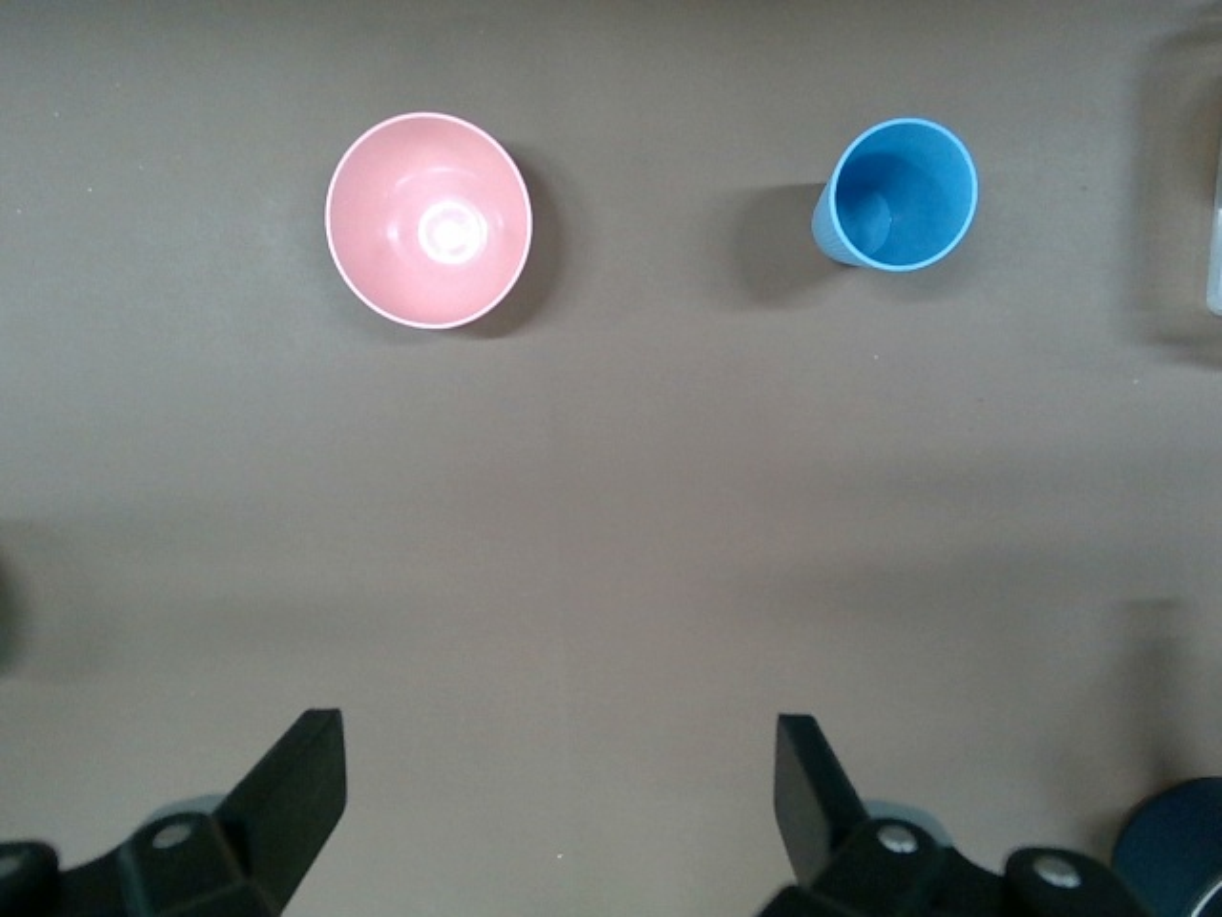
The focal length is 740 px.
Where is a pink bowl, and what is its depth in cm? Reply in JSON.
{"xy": [430, 224], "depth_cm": 52.3}
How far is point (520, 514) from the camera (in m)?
0.563
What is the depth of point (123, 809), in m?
0.620
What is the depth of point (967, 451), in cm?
54.2
